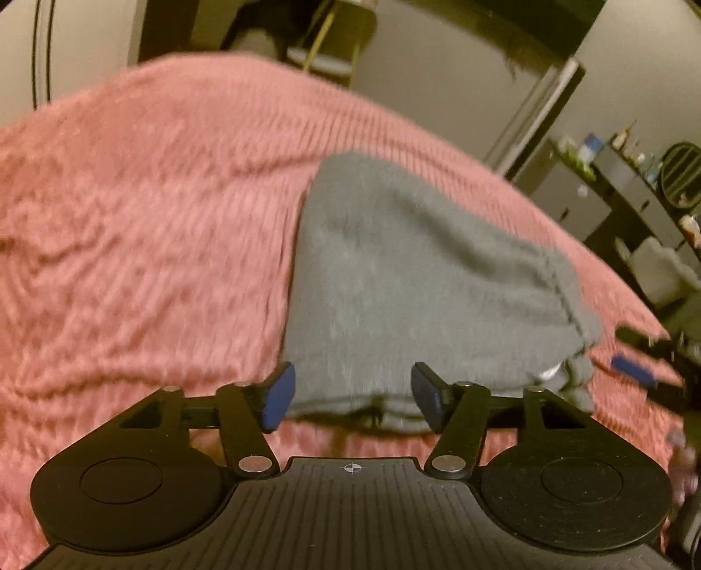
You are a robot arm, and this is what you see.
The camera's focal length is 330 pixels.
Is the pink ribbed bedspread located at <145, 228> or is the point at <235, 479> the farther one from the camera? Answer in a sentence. My answer is the pink ribbed bedspread located at <145, 228>.
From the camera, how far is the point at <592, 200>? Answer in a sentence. The depth is 1.23 m.
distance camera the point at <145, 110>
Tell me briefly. 0.34 m.
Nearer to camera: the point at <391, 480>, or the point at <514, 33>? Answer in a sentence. It looks like the point at <391, 480> is nearer.
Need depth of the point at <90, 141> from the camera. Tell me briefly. 0.28 m, roughly.
